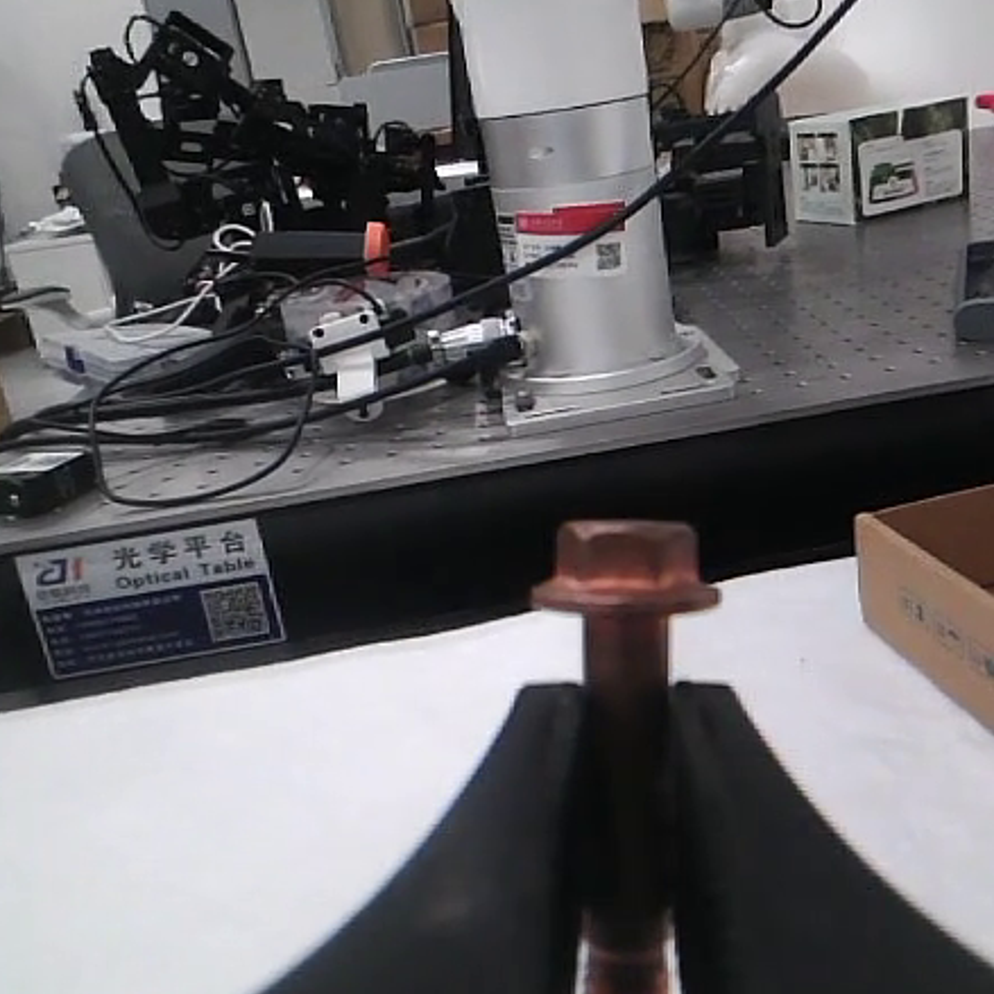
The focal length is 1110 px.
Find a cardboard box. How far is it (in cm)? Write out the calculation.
Location: (872, 161)
Opposite edges: (875, 110), (889, 213)
Apparent size = sqrt((889 - 875)**2 + (213 - 110)**2) = 104 px
Actual size ~ 9.2 cm
Depth = focal length * actual size / apparent size = 1110 * 9.2 / 104 = 98.2 cm
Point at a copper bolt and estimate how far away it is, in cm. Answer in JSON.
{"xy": [626, 573], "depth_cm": 11.4}
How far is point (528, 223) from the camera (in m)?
0.586
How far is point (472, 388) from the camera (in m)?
0.664
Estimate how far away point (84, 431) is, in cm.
63.4
